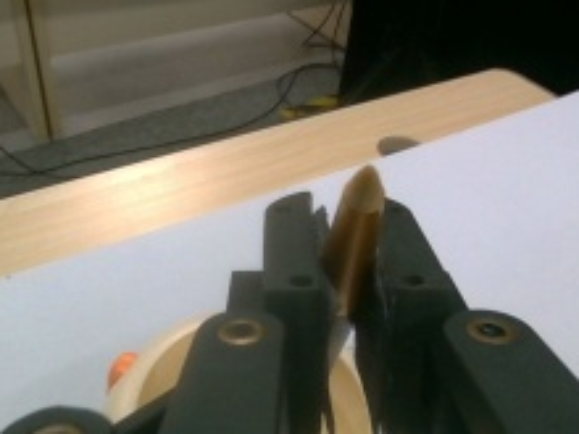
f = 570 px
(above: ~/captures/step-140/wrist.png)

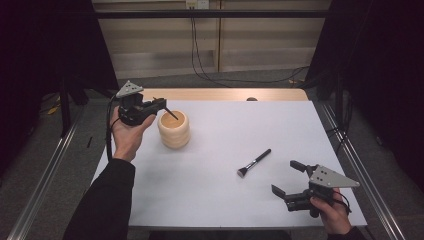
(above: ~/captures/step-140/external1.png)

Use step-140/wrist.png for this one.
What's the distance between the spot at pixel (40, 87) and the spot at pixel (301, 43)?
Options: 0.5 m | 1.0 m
1.0 m
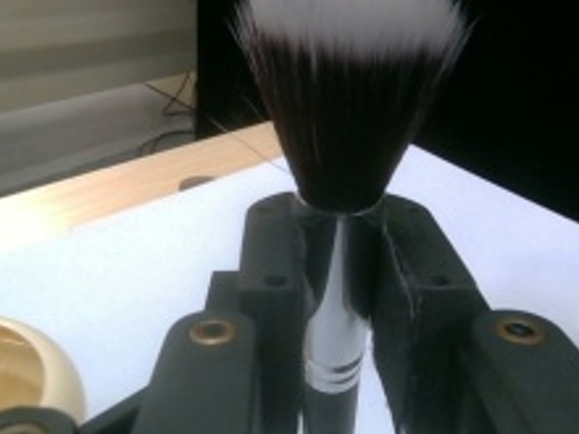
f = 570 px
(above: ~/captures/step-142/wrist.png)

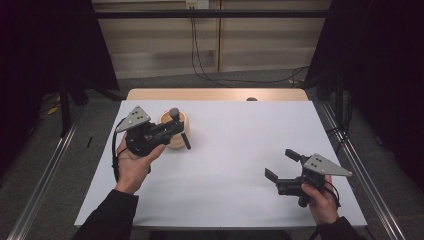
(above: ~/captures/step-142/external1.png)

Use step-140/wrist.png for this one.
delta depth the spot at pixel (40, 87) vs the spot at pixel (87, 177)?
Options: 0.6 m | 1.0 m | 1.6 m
1.0 m
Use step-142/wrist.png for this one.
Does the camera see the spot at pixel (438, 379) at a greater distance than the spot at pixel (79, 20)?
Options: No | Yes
No
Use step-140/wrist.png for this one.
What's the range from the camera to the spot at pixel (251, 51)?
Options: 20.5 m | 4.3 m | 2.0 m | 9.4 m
2.0 m
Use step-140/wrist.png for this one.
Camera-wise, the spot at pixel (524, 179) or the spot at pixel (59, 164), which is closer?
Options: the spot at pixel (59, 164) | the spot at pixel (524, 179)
the spot at pixel (524, 179)
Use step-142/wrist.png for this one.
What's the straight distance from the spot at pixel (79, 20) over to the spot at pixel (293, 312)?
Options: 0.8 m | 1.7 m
1.7 m
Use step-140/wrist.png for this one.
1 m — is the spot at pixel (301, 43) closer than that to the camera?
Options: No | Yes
No
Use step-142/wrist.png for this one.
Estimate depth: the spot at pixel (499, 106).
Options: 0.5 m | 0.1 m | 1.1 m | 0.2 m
1.1 m
